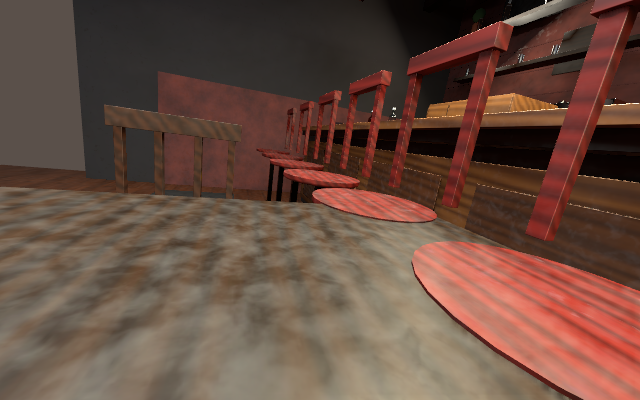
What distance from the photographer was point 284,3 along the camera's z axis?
3731 mm

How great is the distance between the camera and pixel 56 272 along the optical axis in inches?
10.64

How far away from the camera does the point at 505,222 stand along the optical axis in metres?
0.940

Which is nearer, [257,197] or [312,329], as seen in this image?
[312,329]

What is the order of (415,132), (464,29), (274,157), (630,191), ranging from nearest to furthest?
(630,191), (415,132), (274,157), (464,29)

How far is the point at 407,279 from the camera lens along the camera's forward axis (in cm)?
36.3

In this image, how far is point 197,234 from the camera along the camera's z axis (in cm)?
41.4

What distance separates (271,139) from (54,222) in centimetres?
393.6

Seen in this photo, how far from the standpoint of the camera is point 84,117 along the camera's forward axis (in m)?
3.347

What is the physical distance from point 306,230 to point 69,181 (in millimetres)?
4283

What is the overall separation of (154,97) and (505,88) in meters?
5.282

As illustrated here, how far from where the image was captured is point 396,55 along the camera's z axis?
4478 mm

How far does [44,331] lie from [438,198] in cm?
136.1

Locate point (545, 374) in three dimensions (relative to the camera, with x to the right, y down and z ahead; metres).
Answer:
(0.200, 0.155, 0.219)

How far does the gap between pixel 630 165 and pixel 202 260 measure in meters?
1.097

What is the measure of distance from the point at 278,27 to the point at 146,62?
76.64 inches

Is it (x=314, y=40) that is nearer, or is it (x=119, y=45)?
(x=119, y=45)

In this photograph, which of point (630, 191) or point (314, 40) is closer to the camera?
point (630, 191)

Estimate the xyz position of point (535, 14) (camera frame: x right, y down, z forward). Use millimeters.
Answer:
(2826, -2433, 3238)

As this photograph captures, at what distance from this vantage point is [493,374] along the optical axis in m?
0.218

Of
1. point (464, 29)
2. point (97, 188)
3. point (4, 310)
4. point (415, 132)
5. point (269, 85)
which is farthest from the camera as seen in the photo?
point (464, 29)

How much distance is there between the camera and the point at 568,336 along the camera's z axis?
0.899 feet

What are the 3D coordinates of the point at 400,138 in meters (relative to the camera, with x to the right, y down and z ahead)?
(0.326, -0.249, 1.001)
